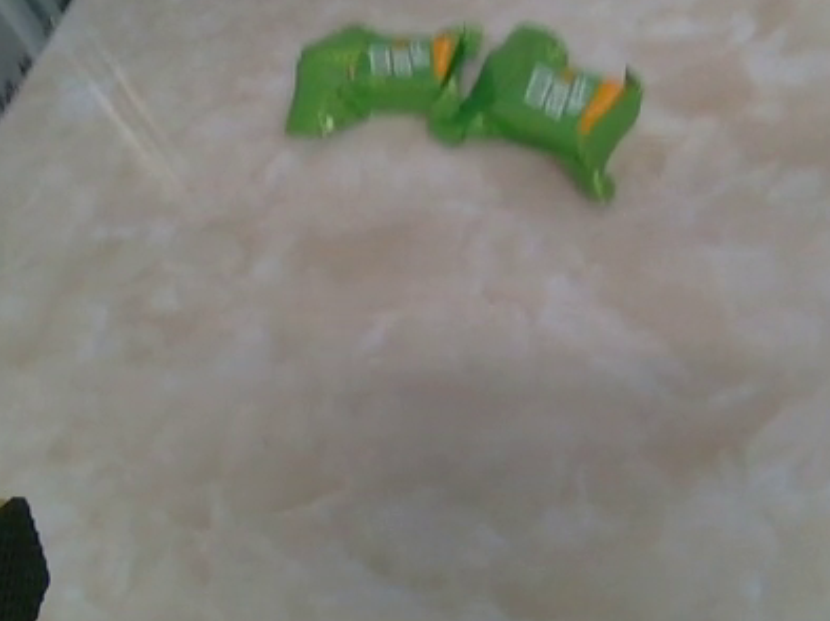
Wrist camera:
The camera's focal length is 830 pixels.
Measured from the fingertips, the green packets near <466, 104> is 265mm away.
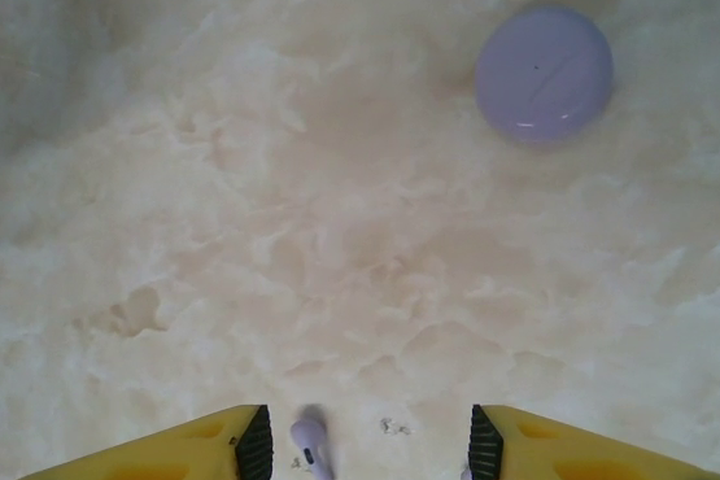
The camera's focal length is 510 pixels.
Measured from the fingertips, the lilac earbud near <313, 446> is 152mm away.
